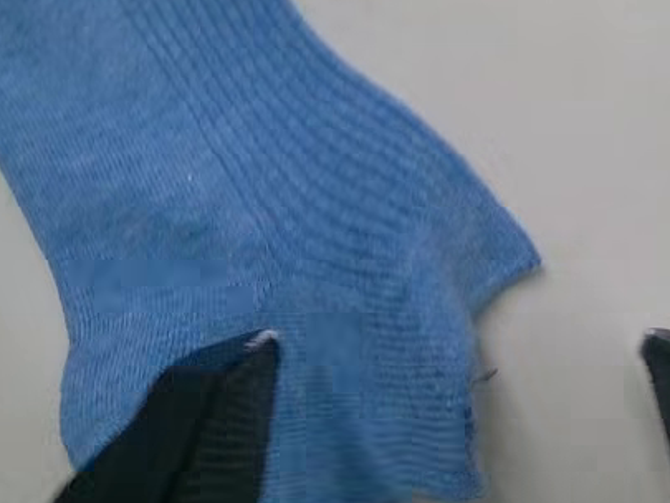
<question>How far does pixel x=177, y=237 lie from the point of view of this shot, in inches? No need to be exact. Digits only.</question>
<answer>5</answer>
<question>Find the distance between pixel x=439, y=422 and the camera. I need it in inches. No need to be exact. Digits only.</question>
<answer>4</answer>
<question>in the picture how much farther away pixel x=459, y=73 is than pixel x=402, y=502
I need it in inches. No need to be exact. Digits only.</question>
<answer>1</answer>
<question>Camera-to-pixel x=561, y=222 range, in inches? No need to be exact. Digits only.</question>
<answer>5</answer>
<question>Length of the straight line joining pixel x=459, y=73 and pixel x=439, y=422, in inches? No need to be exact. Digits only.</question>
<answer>3</answer>
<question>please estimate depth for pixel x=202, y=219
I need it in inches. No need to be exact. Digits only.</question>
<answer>5</answer>
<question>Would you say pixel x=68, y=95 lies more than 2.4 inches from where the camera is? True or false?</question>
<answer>True</answer>
